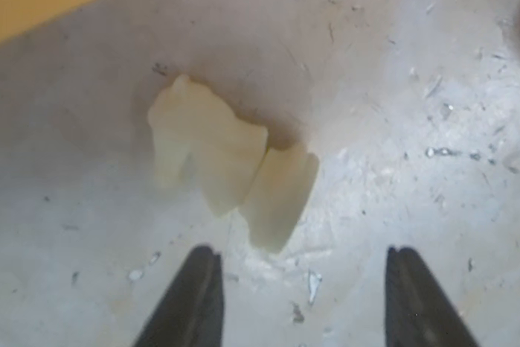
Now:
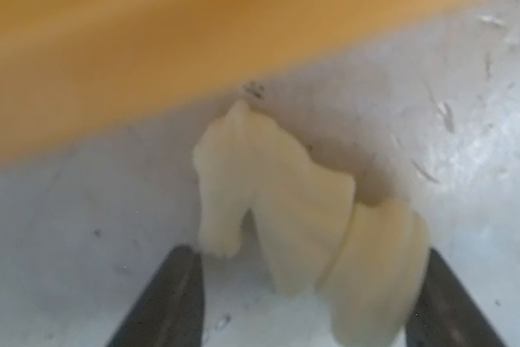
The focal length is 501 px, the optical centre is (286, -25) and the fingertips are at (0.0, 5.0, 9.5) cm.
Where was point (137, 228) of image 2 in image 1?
[80, 189]
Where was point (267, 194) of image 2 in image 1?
[202, 146]
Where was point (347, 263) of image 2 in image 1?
[258, 188]
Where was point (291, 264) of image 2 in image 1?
[219, 195]
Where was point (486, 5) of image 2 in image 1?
out of view
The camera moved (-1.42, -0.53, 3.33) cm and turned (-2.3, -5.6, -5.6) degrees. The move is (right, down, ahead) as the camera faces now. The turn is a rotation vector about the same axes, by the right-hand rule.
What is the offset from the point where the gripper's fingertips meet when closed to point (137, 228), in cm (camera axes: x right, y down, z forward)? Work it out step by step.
In image 1: (80, 189)
Lens distortion: small
Corrected for the turn = (80, 189) rotated by (2.3, 5.6, 5.6) degrees = (120, 141)
Parallax in y = 141 − 228 = -87 px
Pixels from centre = 141 − (-25) = 166 px
Depth = (focal length × move down − pixels from centre × move ahead) / parallax = (501 × (-0.53) − 166 × 3.33) / (-87) = (-265.53 − 552.78) / (-87) = -818.31 / (-87) = 9.4 cm
Right of the camera ≈ -2.8 cm
Down from the camera ≈ 4.4 cm
From the fingertips = (right, down, depth) − fingertips = (-2.8, 4.4, 9.4) − (0.0, 5.0, 9.5) = (-2.8, -0.6, -0.1) cm
Would the fingertips close on that exact spot? maybe
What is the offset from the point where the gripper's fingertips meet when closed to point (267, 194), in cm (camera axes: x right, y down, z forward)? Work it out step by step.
In image 1: (202, 146)
Lens distortion: small
Corrected for the turn = (202, 146) rotated by (2.3, 5.6, 5.6) degrees = (238, 115)
Parallax in y = 115 − 194 = -79 px
Pixels from centre = 115 − (-25) = 140 px
Depth = (focal length × move down − pixels from centre × move ahead) / parallax = (501 × (-0.53) − 140 × 3.33) / (-79) = (-265.53 − 466.2) / (-79) = -731.73 / (-79) = 9.3 cm
Right of the camera ≈ -0.4 cm
Down from the camera ≈ 3.8 cm
From the fingertips = (right, down, depth) − fingertips = (-0.4, 3.8, 9.3) − (0.0, 5.0, 9.5) = (-0.4, -1.2, -0.2) cm
Would the fingertips close on that exact spot? maybe
